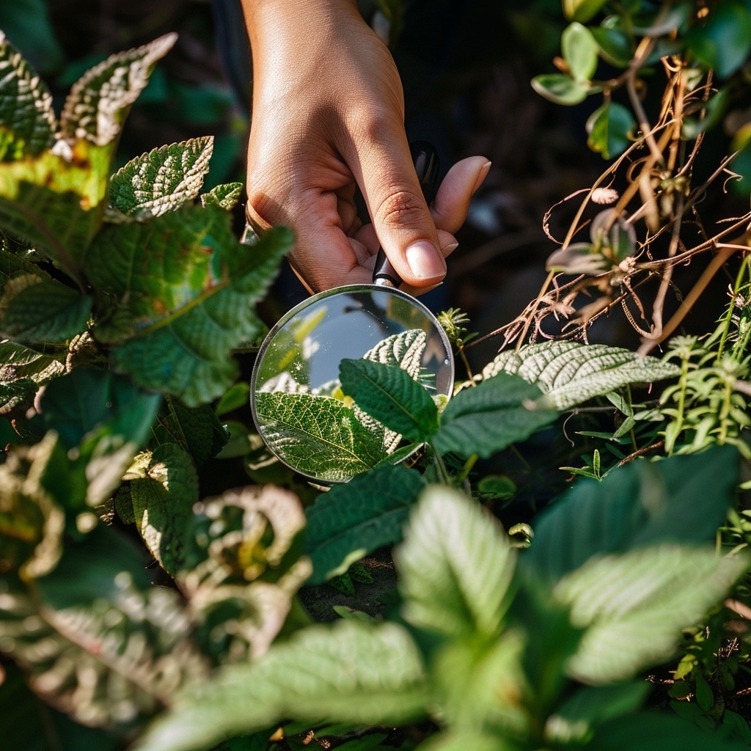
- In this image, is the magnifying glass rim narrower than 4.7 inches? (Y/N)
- Y.
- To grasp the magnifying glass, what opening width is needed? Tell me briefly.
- Maybe 2.7 inches.
